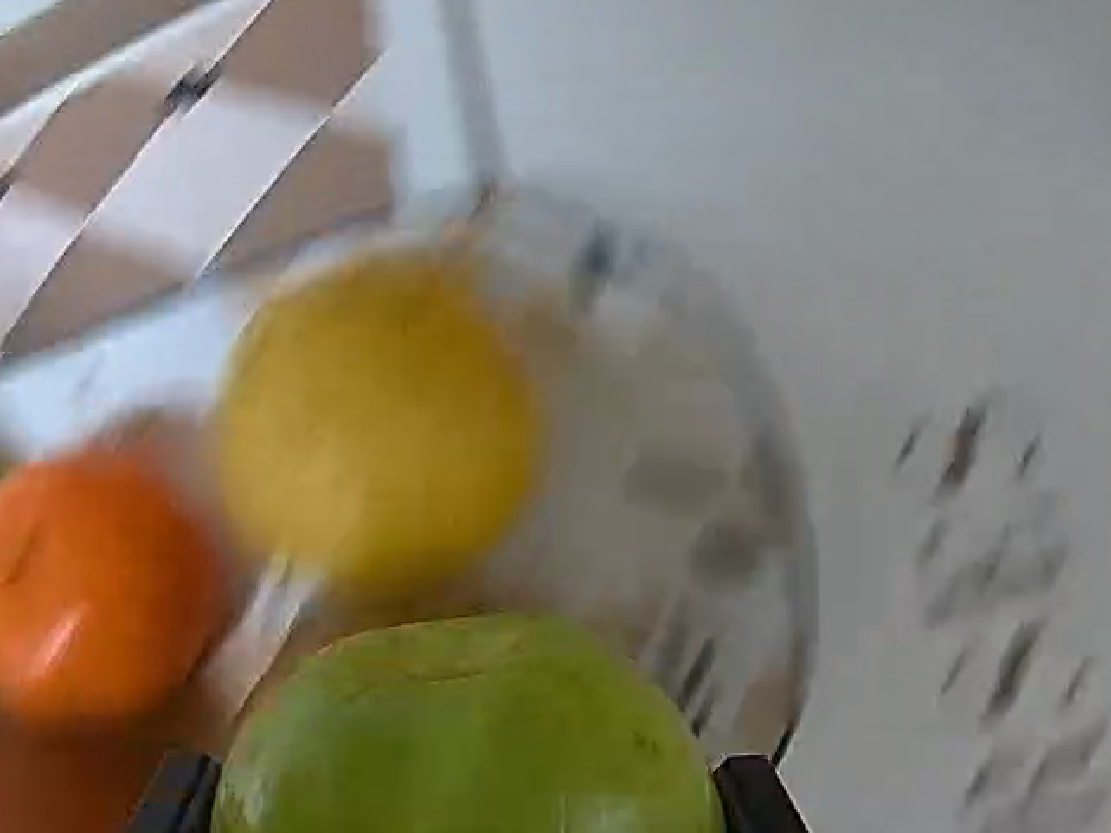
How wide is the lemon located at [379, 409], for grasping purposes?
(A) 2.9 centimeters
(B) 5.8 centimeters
B
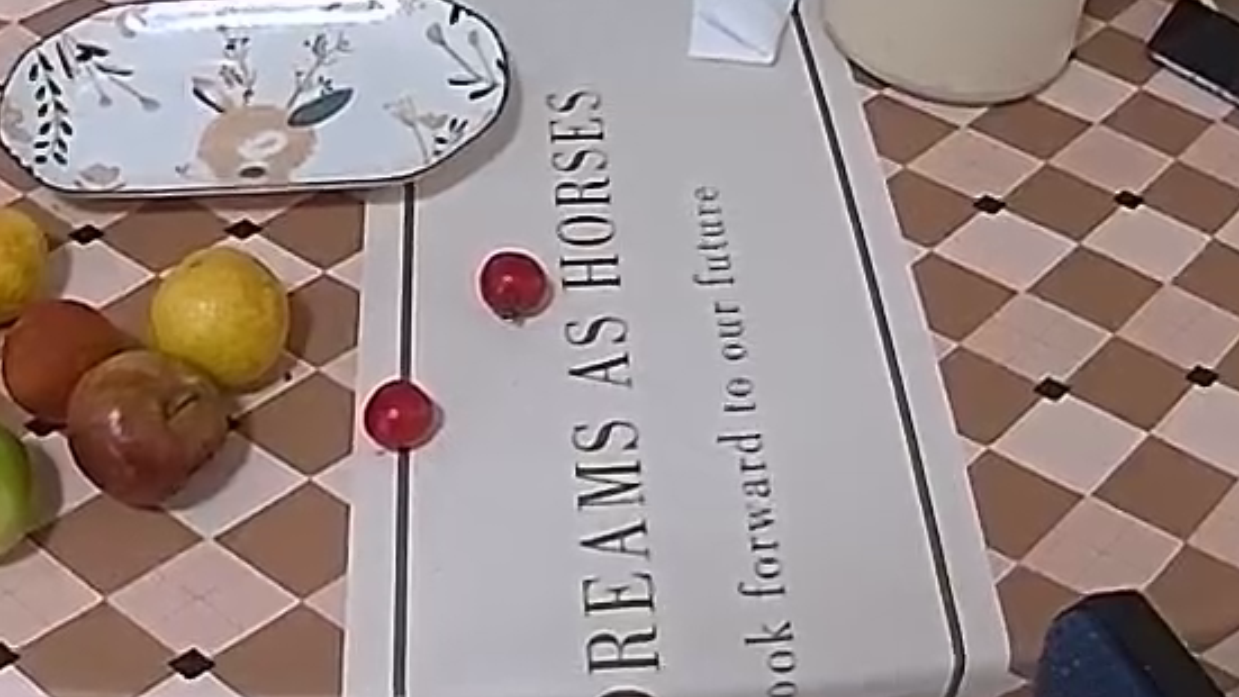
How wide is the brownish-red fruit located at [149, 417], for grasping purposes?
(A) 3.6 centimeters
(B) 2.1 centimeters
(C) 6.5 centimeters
C
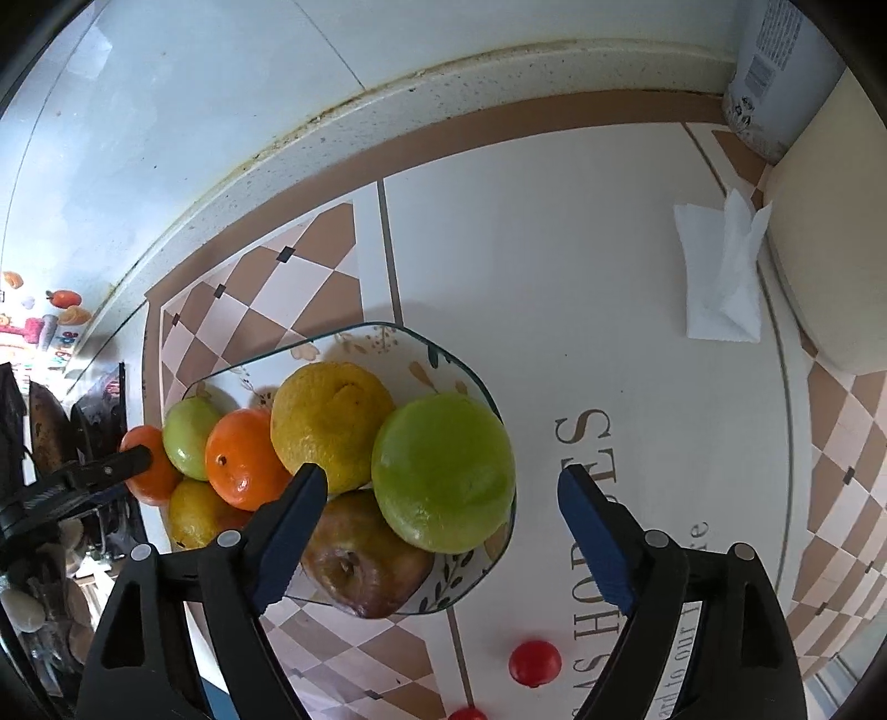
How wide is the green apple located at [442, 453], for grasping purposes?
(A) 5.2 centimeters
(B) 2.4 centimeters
A
